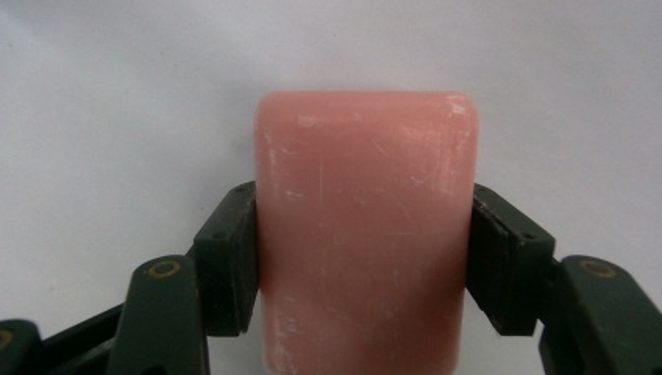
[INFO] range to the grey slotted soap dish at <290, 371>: not in the image
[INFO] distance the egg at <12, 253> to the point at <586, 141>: egg not visible
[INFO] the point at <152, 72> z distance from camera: 0.098 meters
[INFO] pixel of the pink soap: <364, 235>
